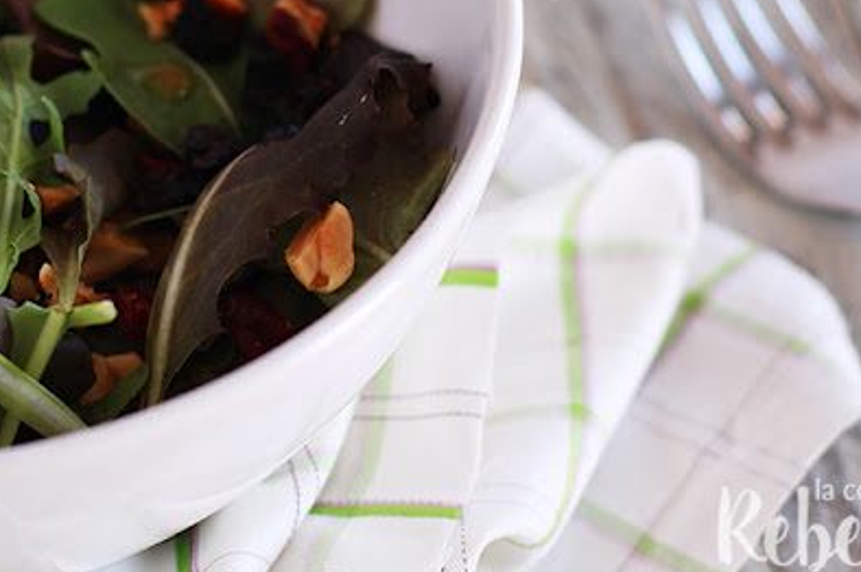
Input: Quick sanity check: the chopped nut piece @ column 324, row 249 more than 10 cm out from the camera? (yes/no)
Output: Yes
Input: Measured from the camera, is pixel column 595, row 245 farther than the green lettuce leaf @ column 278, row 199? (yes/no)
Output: Yes
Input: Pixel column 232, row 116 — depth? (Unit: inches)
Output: That's 14.3 in.
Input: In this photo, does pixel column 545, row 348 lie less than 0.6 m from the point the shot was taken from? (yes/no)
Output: Yes
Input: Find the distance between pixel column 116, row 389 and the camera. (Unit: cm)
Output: The camera is 31.6 cm from pixel column 116, row 389.
